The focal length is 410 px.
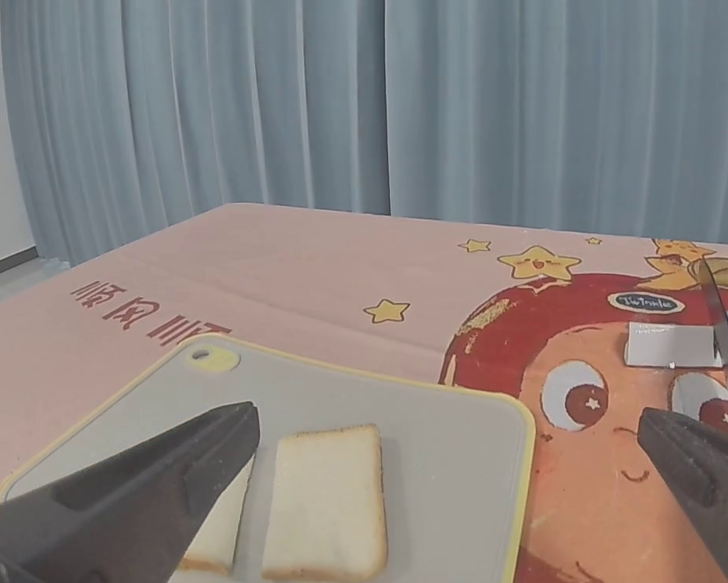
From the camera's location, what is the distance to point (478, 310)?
32.4 centimetres

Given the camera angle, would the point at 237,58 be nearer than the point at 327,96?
No

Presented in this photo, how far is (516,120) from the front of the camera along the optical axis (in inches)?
34.33

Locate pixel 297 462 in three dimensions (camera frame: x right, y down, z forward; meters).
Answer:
(-0.035, 0.088, 0.210)

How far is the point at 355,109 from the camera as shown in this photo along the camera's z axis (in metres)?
0.988

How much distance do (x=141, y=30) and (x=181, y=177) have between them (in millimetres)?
603

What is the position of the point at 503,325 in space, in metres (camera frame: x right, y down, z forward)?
(0.105, 0.028, 0.301)

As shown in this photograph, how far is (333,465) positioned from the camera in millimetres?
204

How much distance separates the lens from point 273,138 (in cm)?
122.0

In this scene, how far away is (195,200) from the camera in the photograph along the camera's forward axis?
5.006 feet

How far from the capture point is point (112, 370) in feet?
0.979

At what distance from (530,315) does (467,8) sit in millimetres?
809

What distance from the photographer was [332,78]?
3.316ft

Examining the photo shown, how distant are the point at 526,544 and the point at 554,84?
895 millimetres

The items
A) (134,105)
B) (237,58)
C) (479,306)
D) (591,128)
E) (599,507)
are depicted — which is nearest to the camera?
(599,507)

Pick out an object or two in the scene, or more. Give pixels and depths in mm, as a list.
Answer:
- halves (213, 538): 173 mm

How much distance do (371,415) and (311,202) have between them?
1056 millimetres

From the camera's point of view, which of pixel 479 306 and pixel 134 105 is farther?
pixel 134 105
